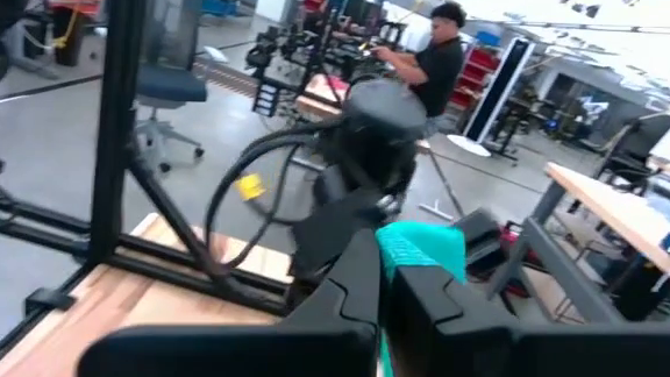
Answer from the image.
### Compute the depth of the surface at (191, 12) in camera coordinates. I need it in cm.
About 262.3 centimeters.

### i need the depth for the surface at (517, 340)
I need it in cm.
Depth: 3.8 centimeters.

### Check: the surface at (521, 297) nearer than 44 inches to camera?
No

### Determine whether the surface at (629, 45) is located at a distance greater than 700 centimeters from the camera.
No

